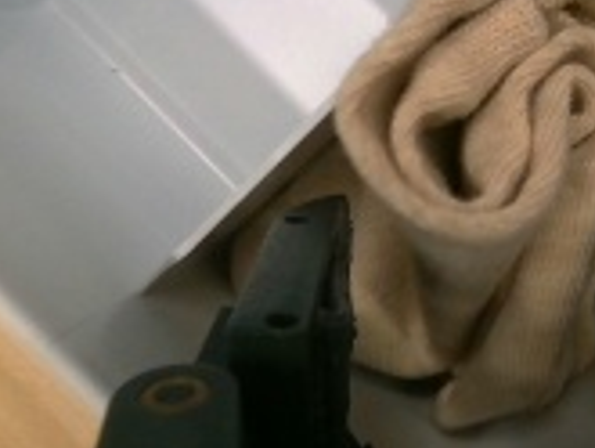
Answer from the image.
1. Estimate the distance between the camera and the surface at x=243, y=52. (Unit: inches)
6.3 in
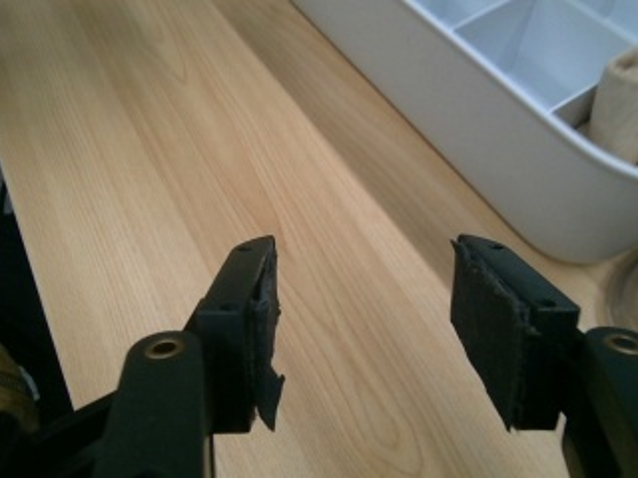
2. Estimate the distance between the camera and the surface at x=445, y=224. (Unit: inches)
8.6 in
